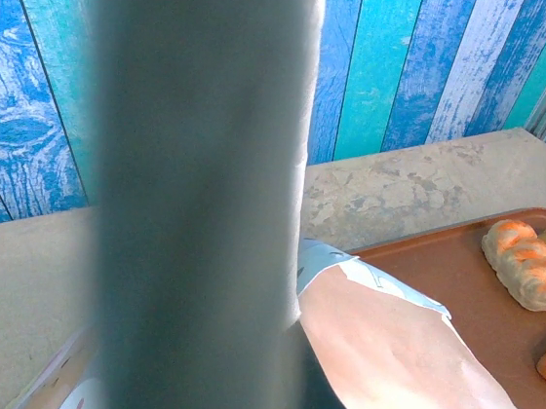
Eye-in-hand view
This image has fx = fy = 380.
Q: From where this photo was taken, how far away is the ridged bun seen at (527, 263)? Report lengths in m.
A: 0.418
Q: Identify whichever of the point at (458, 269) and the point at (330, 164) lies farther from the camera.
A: point at (330, 164)
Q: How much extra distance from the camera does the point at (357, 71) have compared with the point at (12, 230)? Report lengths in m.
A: 0.080
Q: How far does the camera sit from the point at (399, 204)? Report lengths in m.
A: 0.550
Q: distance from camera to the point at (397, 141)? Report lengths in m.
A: 0.666
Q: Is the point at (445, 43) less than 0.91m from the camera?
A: Yes.
